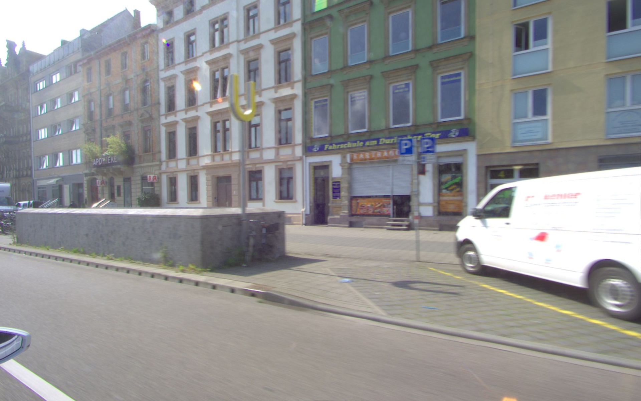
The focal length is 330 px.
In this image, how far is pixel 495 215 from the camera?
6.05 m

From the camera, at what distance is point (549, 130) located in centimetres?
1291

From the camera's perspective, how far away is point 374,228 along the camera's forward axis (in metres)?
16.3

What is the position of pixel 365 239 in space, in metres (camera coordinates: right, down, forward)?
(1.87, 1.29, 13.63)

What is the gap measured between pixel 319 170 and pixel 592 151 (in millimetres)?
12300

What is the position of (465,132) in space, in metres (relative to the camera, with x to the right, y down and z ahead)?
(6.42, -3.15, 14.56)

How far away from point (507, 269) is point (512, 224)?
762 mm

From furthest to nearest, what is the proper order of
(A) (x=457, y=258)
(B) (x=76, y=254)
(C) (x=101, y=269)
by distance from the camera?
(B) (x=76, y=254), (C) (x=101, y=269), (A) (x=457, y=258)

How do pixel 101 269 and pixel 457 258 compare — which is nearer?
pixel 457 258

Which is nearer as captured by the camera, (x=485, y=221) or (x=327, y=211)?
(x=485, y=221)

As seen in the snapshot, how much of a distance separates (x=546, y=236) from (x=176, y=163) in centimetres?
2577

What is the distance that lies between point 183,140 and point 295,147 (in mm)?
10948

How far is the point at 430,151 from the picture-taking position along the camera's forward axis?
15.5 meters

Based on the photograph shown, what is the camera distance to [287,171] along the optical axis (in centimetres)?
2000

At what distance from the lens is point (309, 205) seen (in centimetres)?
1996

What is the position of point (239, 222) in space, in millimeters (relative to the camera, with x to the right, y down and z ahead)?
(-2131, 407, 8580)

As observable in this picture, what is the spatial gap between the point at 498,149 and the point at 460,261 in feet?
29.2

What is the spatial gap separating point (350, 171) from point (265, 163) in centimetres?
591

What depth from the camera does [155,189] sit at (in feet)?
89.2

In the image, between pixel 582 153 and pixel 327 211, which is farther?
pixel 327 211

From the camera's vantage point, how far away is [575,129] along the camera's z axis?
12.5 meters

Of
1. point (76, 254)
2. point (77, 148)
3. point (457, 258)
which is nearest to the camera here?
point (457, 258)

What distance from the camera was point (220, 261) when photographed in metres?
8.40
